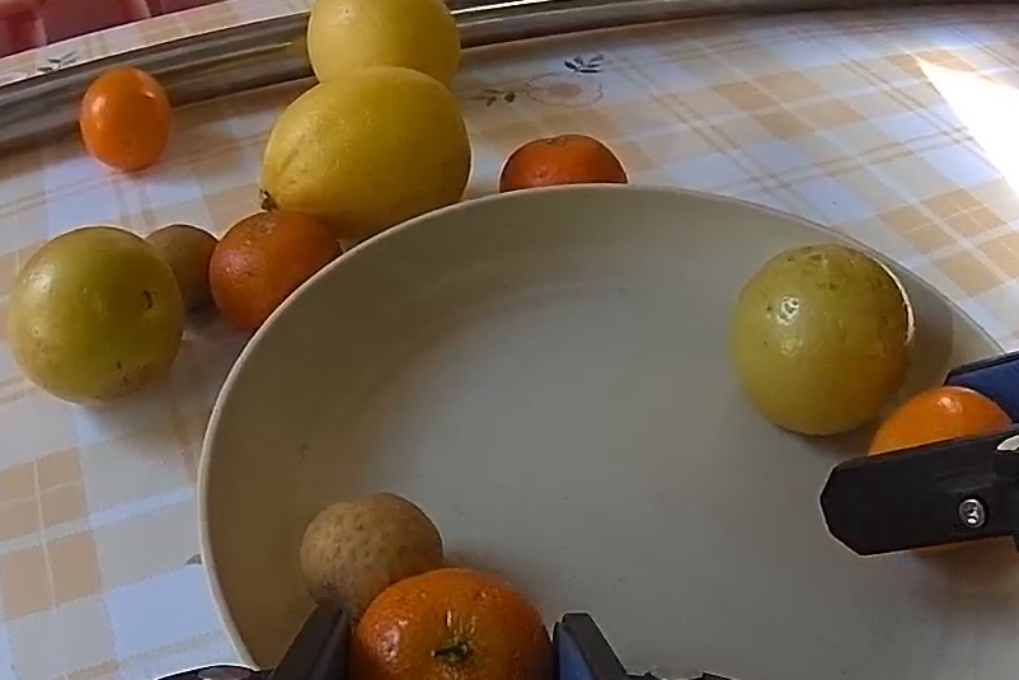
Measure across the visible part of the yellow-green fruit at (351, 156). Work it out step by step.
Physical size ≈ 6.1 cm
Edges: (264, 191), (460, 113)
Apparent size = √((460 - 264)² + (191 - 113)²) = 211 px
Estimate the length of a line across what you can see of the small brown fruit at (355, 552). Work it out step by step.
Physical size ≈ 2.8 cm
Edges: (305, 584), (423, 512)
Apparent size = √((423 - 305)² + (584 - 512)²) = 138 px
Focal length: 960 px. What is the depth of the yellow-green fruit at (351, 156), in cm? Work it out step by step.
Depth = focal length × physical size / apparent size = 960 × 6.1 / 211 = 27.8 cm
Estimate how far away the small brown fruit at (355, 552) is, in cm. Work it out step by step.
Depth = focal length × physical size / apparent size = 960 × 2.8 / 138 = 19.5 cm
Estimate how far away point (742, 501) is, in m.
0.21
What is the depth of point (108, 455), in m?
0.23
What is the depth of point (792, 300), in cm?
20.8
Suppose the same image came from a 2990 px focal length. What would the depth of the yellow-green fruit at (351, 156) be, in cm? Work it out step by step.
Depth = focal length × physical size / apparent size = 2990 × 6.1 / 211 = 86.4 cm
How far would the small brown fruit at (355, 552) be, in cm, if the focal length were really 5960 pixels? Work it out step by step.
Depth = focal length × physical size / apparent size = 5960 × 2.8 / 138 = 120.9 cm
